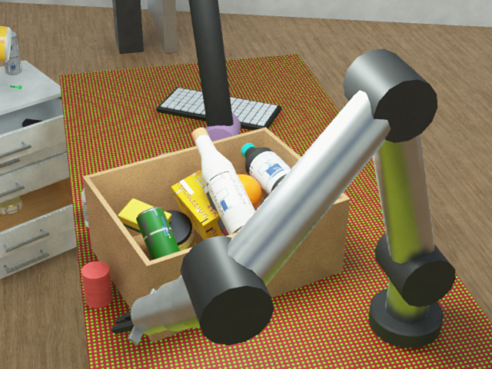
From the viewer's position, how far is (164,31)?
387.0 centimetres

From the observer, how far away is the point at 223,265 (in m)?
0.997

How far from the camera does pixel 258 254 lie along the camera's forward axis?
100.9 centimetres

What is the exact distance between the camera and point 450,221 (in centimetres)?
278.0

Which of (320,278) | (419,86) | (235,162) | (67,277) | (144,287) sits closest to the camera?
(419,86)

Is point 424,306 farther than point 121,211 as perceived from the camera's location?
No

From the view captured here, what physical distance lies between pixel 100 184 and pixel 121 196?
0.185ft

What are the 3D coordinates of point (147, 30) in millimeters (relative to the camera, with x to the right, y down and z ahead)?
(-526, -820, 4188)

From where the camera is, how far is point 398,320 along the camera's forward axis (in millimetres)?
1358

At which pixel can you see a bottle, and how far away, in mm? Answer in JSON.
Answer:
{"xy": [223, 184], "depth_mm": 1398}

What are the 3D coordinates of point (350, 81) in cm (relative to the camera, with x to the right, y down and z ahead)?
(15.1, -14.9, 113.2)

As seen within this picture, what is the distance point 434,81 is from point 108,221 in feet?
8.656

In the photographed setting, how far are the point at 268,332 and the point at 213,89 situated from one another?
52.8cm

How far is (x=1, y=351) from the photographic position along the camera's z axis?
2.224m

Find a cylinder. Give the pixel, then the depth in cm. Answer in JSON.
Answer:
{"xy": [97, 284], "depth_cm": 139.6}

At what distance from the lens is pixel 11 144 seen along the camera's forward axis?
2.280m

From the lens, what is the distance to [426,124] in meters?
1.105

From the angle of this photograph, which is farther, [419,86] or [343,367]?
[343,367]

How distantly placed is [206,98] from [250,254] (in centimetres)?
69.4
